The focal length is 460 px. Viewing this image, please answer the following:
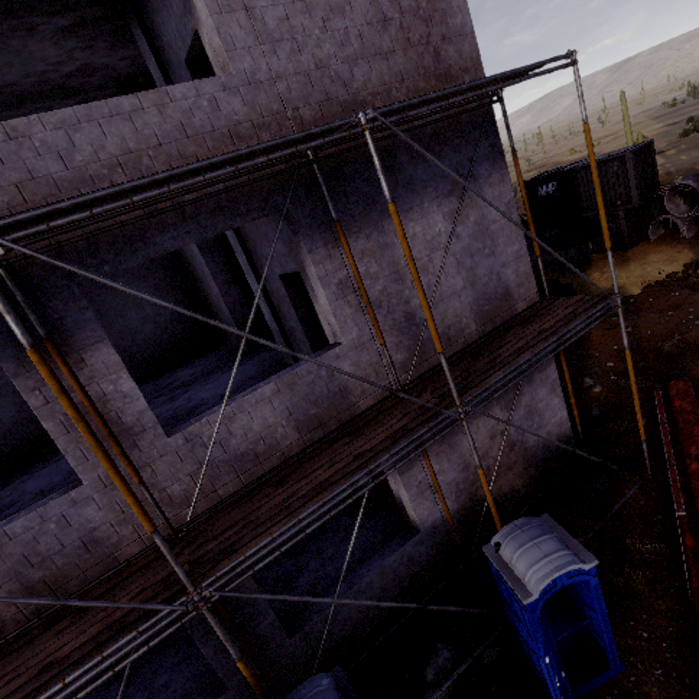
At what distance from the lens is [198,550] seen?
5739 millimetres

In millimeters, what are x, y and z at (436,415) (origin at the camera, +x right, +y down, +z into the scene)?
(1294, 967, 6605)

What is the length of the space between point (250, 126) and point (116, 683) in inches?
428

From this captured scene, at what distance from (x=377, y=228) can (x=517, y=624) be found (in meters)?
6.48

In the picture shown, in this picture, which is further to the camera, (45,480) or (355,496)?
(45,480)

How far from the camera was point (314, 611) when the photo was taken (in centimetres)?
782

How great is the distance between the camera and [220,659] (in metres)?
6.96

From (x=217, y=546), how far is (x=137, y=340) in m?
13.2

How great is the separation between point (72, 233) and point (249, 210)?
2.14m

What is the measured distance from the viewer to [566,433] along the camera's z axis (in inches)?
409

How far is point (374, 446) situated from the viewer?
6390 mm

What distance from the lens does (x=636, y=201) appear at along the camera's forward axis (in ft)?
71.5

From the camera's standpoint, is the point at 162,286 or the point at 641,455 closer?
the point at 641,455

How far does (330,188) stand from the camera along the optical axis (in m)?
7.19

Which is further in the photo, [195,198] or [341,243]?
[341,243]

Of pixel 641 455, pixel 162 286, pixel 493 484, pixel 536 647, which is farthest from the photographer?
pixel 162 286

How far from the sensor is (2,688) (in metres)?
4.81

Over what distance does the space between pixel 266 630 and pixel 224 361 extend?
880 centimetres

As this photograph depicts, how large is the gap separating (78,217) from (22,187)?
1.90 metres

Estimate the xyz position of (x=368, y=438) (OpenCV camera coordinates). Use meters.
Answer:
(0.31, 1.31, 6.68)

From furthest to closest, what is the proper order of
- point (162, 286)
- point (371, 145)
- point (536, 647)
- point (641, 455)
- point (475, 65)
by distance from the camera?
point (162, 286), point (641, 455), point (475, 65), point (536, 647), point (371, 145)

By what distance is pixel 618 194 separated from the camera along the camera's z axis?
73.2 ft

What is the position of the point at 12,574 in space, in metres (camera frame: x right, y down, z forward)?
(-4.00, 2.70, 5.70)
